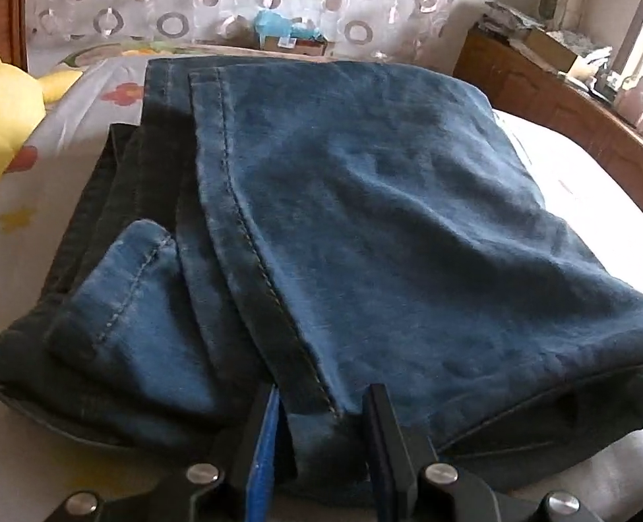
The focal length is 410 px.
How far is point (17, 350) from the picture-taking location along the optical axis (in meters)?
0.102

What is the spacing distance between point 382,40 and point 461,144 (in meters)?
2.038

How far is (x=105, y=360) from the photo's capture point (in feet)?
0.341

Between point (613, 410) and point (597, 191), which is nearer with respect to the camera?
point (613, 410)

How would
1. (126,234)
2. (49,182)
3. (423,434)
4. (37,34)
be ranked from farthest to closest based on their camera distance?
(37,34) → (49,182) → (126,234) → (423,434)

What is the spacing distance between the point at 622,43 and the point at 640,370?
217.1 centimetres

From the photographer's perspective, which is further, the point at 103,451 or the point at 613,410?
the point at 613,410

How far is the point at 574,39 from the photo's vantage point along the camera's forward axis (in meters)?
1.529

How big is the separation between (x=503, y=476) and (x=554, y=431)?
0.098 ft

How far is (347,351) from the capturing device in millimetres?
130

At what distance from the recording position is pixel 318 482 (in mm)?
106

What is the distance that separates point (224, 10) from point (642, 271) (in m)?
1.998

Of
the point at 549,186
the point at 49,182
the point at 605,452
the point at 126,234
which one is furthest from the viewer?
the point at 549,186

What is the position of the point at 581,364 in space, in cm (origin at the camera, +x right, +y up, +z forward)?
(9.9, -3.8, 12.8)

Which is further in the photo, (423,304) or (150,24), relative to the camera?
(150,24)

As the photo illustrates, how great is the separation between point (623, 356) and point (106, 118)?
1.150 feet

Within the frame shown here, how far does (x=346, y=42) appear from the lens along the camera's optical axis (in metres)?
1.905

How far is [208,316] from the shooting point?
0.417ft

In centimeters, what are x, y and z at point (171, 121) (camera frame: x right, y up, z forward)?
(-8.0, 7.6, 19.8)

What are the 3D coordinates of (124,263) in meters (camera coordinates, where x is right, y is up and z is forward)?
(-0.066, 0.000, 0.125)

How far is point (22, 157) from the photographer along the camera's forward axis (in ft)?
0.703

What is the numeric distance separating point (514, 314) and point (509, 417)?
0.042m

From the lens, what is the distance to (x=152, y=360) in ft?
0.364
